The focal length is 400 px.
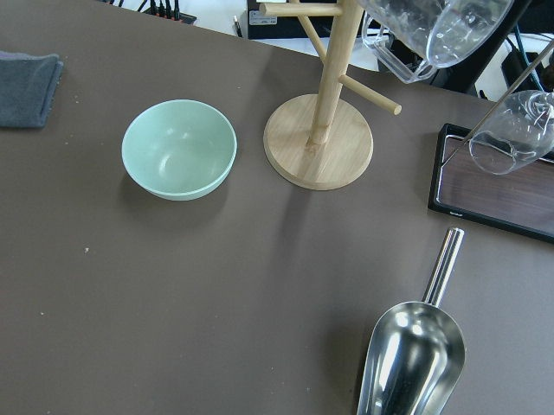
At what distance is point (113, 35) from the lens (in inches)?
24.15

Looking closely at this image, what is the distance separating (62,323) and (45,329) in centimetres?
1.8

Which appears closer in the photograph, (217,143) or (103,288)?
(103,288)

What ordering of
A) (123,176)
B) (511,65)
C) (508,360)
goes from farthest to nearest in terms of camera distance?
(511,65)
(123,176)
(508,360)

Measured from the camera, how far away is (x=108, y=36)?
2.008 feet

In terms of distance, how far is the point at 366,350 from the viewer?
0.446m

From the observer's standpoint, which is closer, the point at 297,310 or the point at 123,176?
the point at 297,310

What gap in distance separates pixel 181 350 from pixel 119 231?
16.3 cm

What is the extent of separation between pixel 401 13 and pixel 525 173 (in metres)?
0.388

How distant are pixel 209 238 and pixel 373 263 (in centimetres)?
20.2

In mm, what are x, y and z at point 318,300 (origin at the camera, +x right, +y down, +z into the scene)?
(48, 110, 467)

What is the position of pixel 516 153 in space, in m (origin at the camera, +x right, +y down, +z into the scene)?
(0.280, -0.062, 0.469)

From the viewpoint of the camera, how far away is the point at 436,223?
1.691 feet

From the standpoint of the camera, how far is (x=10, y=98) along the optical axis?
545 mm

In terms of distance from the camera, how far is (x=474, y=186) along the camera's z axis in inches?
20.94

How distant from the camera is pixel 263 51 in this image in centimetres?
61.7

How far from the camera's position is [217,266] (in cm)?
47.6

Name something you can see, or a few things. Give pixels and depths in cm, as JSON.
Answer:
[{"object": "steel scoop", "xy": [416, 360], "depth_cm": 42.3}]
